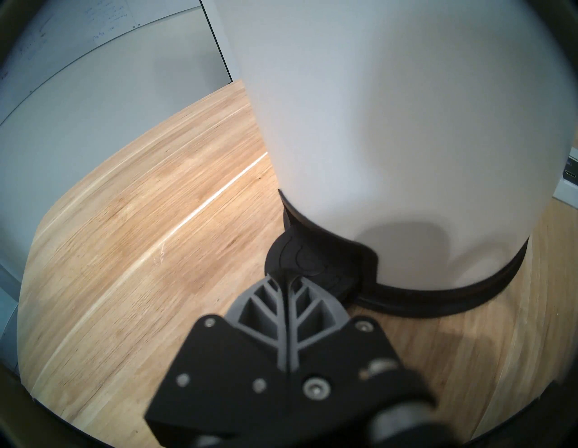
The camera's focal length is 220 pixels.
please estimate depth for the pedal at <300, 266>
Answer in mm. 116 mm
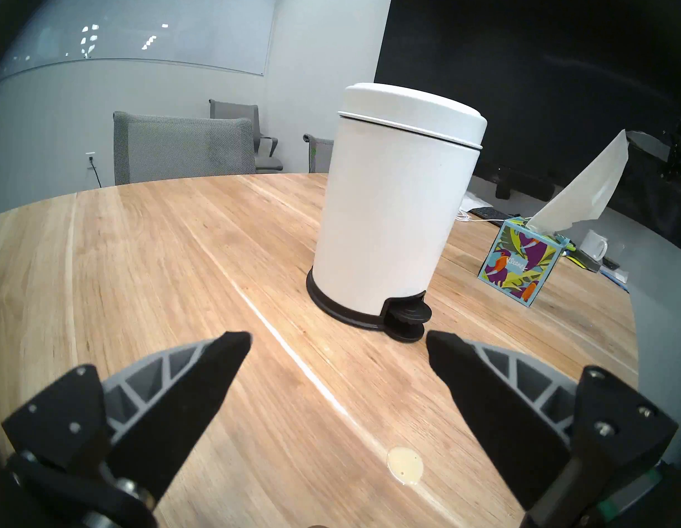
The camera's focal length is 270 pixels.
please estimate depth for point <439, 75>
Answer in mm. 1145 mm
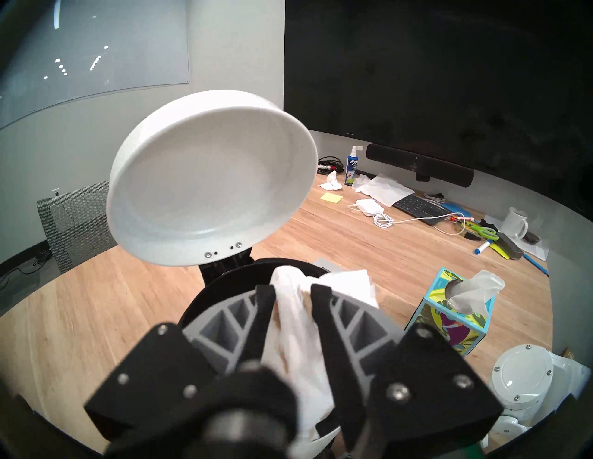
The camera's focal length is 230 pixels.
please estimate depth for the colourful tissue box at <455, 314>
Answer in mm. 325 mm
